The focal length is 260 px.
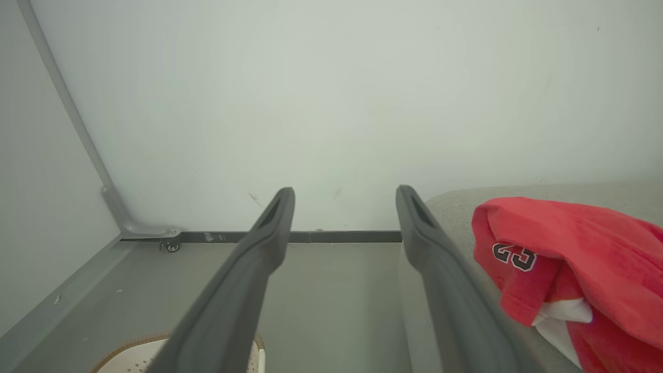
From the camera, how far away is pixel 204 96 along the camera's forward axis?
67.3cm

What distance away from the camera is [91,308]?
27.99 inches

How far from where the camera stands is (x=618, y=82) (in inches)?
21.33

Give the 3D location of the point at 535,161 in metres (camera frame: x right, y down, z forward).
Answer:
(0.528, -0.115, 0.660)

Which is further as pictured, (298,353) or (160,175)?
(160,175)

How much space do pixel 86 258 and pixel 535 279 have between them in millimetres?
1057

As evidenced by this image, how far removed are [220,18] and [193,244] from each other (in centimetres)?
70.5

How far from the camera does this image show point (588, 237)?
0.690 ft

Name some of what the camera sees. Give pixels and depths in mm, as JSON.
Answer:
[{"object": "shorts", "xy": [564, 258], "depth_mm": 187}]

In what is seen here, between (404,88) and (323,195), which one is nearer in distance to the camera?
(404,88)

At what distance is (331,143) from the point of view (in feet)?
2.295

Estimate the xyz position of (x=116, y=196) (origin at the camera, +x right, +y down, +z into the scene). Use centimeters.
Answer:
(-71.5, -3.1, 84.9)

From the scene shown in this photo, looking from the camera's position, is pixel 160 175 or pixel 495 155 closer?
pixel 495 155

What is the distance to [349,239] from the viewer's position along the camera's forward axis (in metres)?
0.860

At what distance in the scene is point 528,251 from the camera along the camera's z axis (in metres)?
0.221

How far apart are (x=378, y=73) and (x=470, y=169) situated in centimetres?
34.7

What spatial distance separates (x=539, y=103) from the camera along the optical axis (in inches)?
23.19

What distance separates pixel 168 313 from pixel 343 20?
84.0cm
